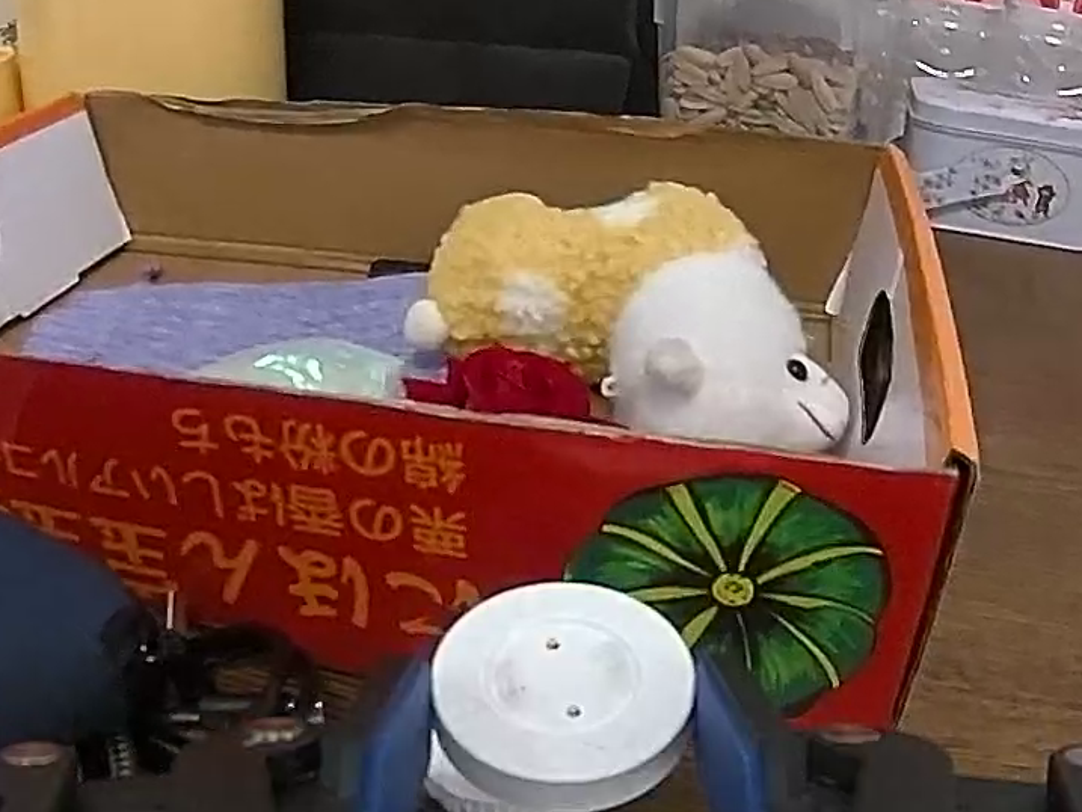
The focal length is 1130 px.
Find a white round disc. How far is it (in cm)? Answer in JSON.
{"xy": [565, 687], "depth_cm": 11.8}
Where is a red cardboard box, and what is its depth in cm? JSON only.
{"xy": [355, 524], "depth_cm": 21.4}
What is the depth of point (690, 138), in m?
0.39
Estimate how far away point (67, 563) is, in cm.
19.9
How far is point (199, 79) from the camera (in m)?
0.50
